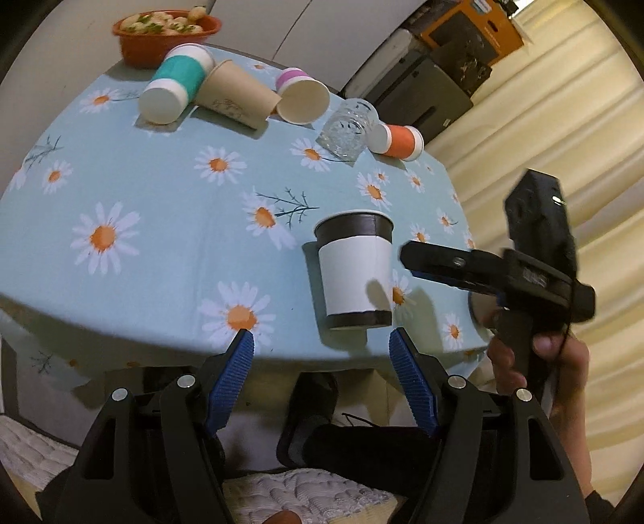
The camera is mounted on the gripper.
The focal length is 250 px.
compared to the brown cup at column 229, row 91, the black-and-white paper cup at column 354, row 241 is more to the right in this shot.
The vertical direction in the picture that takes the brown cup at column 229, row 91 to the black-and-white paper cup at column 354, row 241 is down.
